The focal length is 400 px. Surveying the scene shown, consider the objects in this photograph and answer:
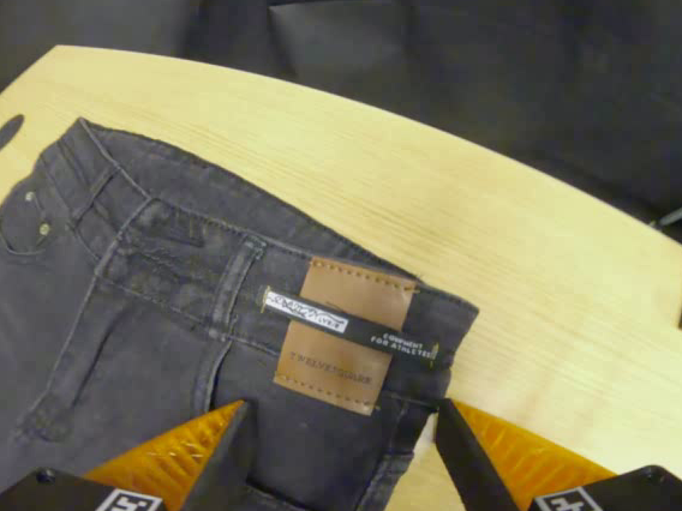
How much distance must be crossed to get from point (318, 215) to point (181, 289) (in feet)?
0.259

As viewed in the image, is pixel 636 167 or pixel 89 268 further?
pixel 636 167

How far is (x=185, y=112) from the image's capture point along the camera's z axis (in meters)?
0.239

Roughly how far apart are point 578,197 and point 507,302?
86 millimetres

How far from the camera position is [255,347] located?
156 millimetres

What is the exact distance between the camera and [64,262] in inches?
7.23

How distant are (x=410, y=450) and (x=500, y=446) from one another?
0.045m

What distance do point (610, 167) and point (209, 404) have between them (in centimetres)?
106.2

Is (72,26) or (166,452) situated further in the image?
(72,26)

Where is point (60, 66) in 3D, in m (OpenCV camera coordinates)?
(-0.336, -0.256, 0.313)

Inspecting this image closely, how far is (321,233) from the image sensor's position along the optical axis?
178 millimetres

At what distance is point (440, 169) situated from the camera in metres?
0.199

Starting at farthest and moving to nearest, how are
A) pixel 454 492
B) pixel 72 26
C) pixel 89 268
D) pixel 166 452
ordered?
1. pixel 72 26
2. pixel 89 268
3. pixel 454 492
4. pixel 166 452

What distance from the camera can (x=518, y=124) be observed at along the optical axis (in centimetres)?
82.5

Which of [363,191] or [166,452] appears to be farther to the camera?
[363,191]

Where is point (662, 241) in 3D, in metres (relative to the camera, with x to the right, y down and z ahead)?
(0.188, -0.009, 0.168)

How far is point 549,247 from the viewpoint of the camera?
17.3 cm

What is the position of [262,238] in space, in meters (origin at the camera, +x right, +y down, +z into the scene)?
(-0.036, -0.009, 0.176)

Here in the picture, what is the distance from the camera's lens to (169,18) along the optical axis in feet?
1.601

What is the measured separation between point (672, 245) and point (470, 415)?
17.2cm

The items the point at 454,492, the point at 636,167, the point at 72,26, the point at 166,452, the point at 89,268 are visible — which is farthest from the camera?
the point at 636,167

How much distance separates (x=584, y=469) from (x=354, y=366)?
0.096m

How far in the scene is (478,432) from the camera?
0.113 metres
